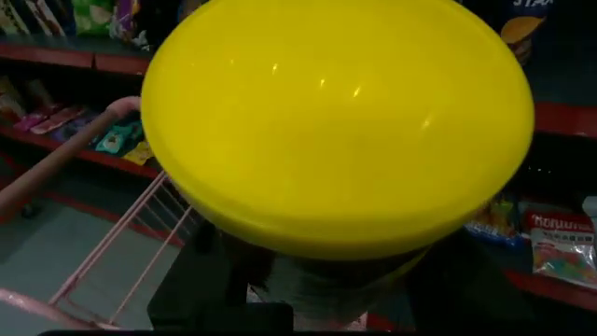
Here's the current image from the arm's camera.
Input: Could you check which is nearer to the camera, the spot at (x=133, y=262) or the spot at (x=127, y=185)? Answer in JSON.
Output: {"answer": "spot at (x=133, y=262)"}
Input: Tell me the distance from the viewpoint to the spot at (x=524, y=286). (in meters) Answer in JSON.
Output: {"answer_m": 0.66}
Input: Estimate how far from the lens the spot at (x=21, y=130) is. (in meters) Answer in JSON.
Output: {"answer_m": 1.30}
Input: Tell me if the spot at (x=61, y=200) is beyond 1 m from the camera. Answer in JSON.
Output: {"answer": true}
Input: From the camera's point of view, which is nearer: the spot at (x=78, y=235) or the spot at (x=124, y=34)? Answer in JSON.
Output: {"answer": "spot at (x=124, y=34)"}
Input: How far is the spot at (x=133, y=262) away from the spot at (x=124, y=34) in meters? Answer in JSON.
Output: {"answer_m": 1.00}
Input: I'm wondering how far the spot at (x=61, y=200) is from the spot at (x=524, y=286). (in meters) Answer in JSON.
Output: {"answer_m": 2.04}
